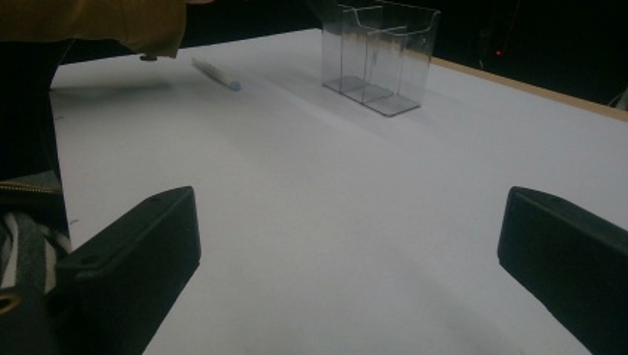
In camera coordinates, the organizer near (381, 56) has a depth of 34.0 cm.
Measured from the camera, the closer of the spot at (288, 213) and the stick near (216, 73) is the spot at (288, 213).
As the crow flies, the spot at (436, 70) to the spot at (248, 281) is 45.1 cm.
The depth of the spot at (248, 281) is 18.3 cm.
